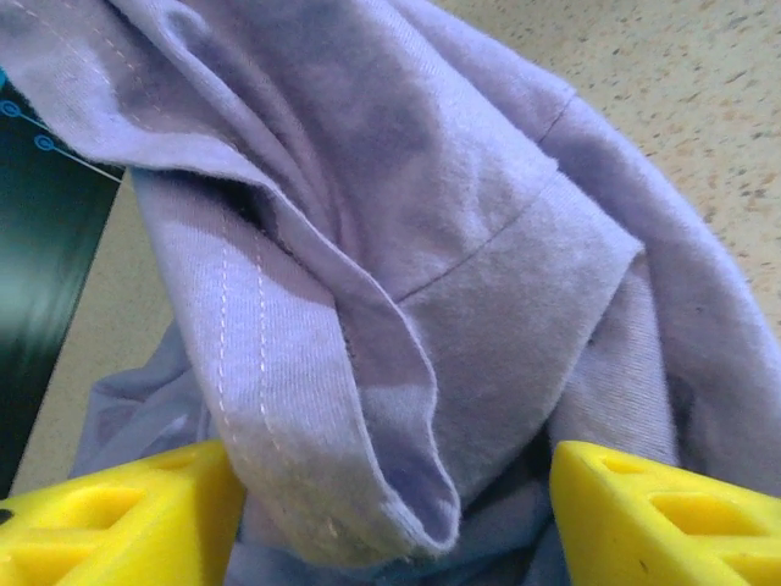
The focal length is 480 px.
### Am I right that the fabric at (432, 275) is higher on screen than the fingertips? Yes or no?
Yes.

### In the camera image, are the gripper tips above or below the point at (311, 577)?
Above.

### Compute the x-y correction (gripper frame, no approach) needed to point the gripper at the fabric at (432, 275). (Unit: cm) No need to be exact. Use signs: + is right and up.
[1, 4]

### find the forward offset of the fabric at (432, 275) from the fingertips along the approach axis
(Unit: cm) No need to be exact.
1

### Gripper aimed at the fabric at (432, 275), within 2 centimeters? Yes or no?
No.

